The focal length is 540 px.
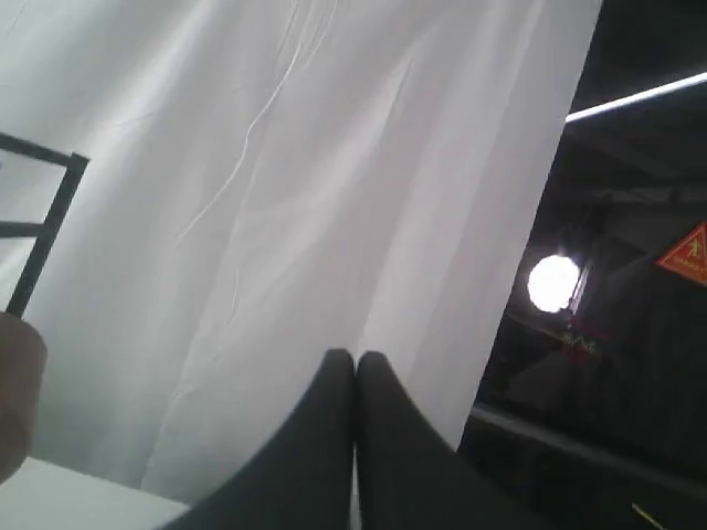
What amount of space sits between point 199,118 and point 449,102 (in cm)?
32.0

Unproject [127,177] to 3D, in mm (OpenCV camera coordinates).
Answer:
(-269, -80, 656)

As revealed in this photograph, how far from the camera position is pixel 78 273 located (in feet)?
2.163

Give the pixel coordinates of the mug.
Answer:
(17, 387)

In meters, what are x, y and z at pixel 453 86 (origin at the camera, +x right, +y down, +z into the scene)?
(0.133, -0.206, 0.718)

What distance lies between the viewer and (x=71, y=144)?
2.119 ft

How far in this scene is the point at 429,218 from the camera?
71.7cm

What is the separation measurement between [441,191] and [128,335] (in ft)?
1.431

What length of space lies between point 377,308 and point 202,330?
224 mm

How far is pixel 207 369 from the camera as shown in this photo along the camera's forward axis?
27.37 inches

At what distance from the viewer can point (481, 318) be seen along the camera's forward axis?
732 millimetres

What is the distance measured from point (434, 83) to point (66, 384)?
596 mm

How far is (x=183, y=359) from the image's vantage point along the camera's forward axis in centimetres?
68.9

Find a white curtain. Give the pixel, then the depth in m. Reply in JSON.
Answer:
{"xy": [333, 166], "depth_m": 0.696}

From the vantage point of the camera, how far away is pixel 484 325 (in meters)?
0.734

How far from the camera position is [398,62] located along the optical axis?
704mm
